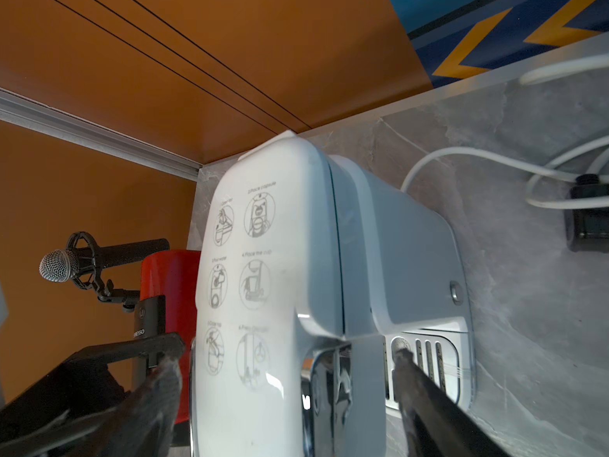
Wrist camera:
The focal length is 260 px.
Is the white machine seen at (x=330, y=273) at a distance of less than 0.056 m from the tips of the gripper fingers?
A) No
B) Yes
B
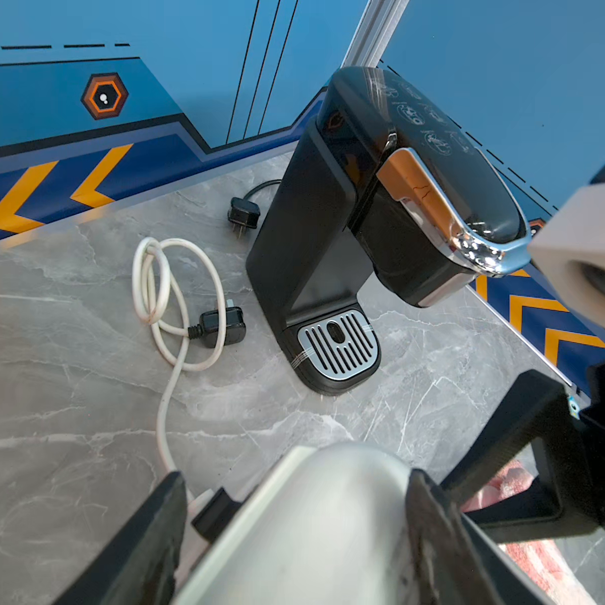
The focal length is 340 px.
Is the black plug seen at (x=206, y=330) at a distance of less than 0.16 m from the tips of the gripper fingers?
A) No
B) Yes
A
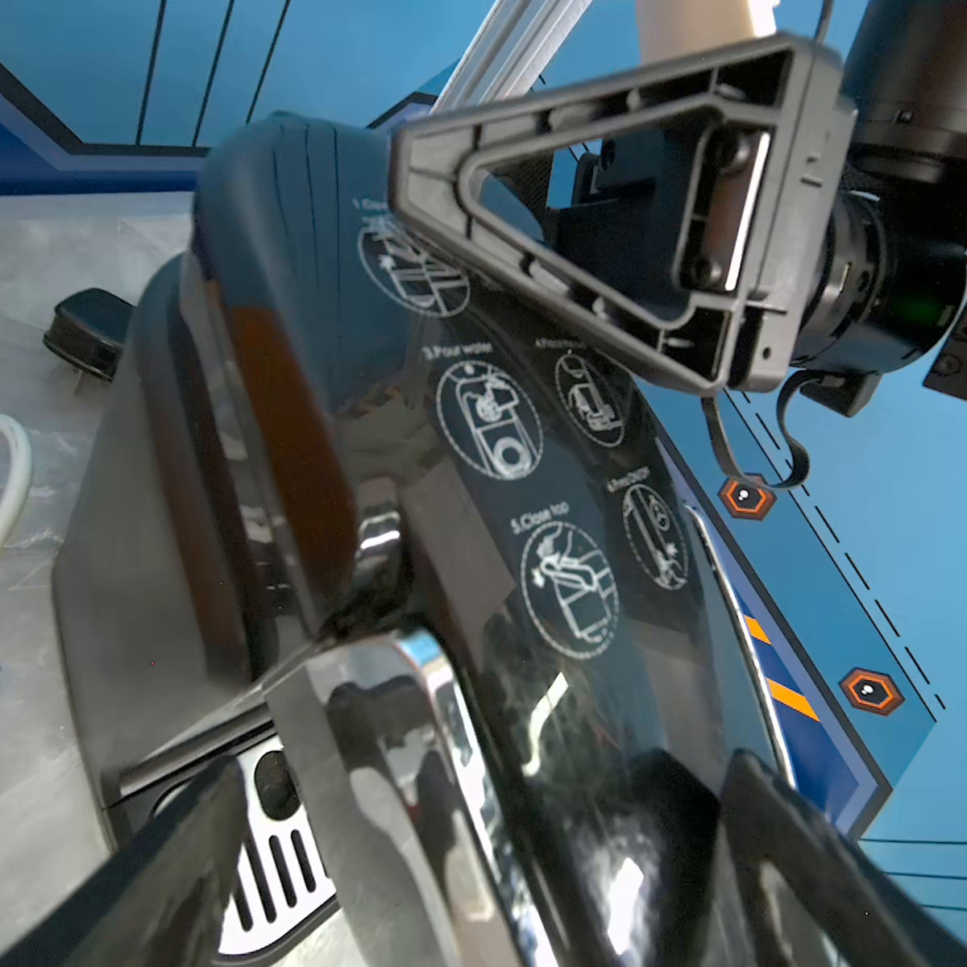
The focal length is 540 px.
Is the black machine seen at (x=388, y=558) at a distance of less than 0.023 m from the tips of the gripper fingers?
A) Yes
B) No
B
